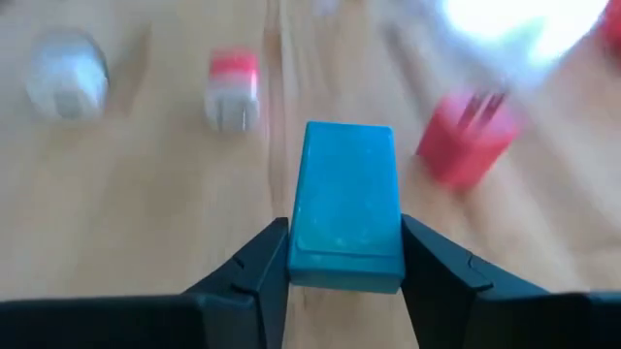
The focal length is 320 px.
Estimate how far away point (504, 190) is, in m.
0.177
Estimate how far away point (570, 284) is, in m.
0.144
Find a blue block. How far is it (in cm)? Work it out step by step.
Location: (345, 203)
Opposite edges: (295, 203), (399, 210)
Apparent size = sqrt((399 - 295)**2 + (210 - 203)**2) = 104 px
Actual size ~ 3.2 cm
Distance = focal length * actual size / apparent size = 320 * 3.2 / 104 = 9.8 cm
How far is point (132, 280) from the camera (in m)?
0.129
